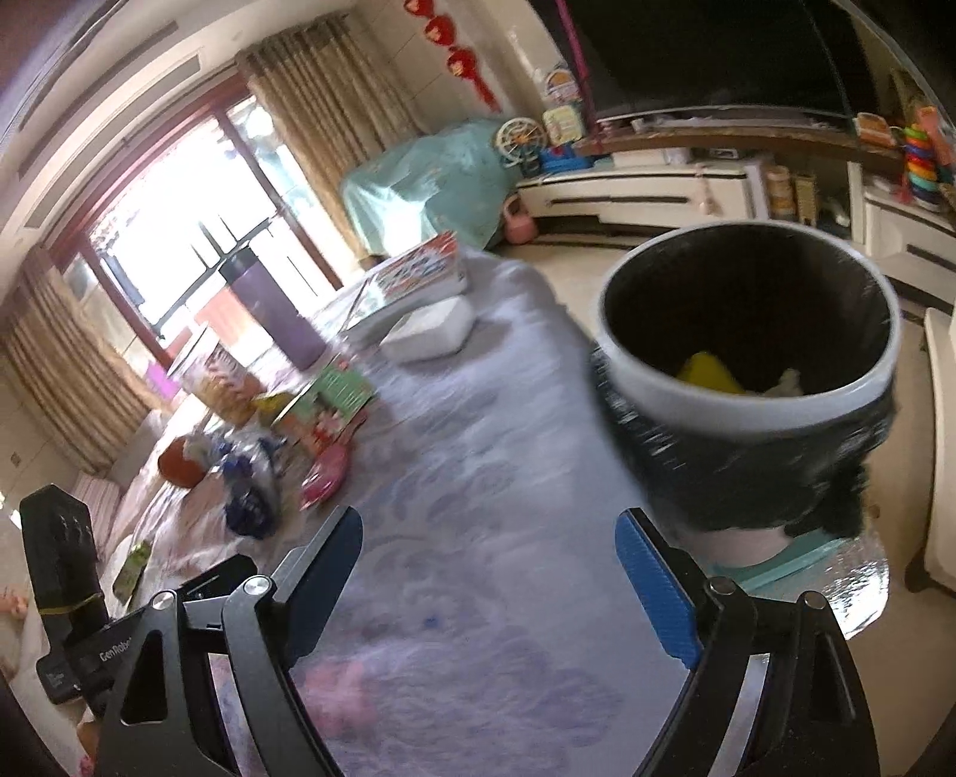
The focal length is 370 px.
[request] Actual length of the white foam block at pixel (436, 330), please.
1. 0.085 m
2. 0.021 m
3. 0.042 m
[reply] 1.
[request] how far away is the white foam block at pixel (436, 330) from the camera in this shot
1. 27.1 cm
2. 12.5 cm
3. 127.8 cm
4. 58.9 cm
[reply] 1.
